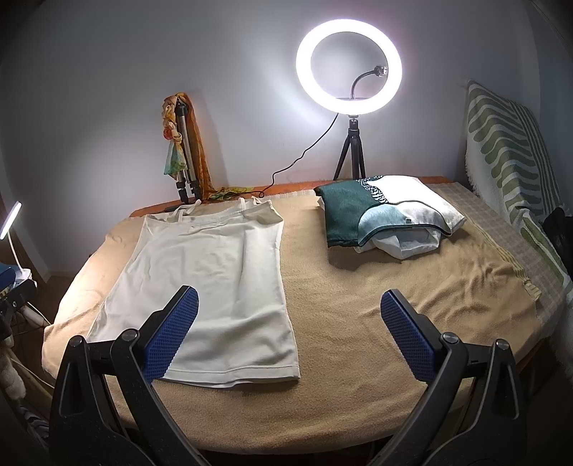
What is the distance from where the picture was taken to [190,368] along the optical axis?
8.36 inches

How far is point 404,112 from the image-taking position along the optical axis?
55.2 cm

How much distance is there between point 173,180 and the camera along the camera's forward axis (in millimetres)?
624

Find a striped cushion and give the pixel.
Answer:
(509, 151)

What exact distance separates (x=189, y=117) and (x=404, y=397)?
702 millimetres

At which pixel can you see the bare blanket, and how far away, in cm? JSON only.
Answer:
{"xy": [358, 323], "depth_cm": 25.9}

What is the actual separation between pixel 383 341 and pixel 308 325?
10.0 cm

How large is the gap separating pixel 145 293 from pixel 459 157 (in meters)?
1.03

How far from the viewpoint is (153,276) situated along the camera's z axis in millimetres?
352

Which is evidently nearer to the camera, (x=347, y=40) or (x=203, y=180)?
(x=347, y=40)

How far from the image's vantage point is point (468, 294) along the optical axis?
9.92 inches

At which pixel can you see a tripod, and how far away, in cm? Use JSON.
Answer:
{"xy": [354, 146], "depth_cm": 54.4}

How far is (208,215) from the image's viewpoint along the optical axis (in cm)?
52.5

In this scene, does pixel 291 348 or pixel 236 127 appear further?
pixel 236 127

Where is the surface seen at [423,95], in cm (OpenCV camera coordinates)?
(42.7, -41.4, 51.3)

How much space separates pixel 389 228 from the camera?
0.35 m

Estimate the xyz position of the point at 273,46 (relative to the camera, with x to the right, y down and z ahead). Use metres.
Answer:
(-0.041, -0.466, 0.436)

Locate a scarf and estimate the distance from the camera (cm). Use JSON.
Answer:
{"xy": [173, 160], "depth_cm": 52.6}

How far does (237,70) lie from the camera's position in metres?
0.47

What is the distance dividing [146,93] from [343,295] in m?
0.72
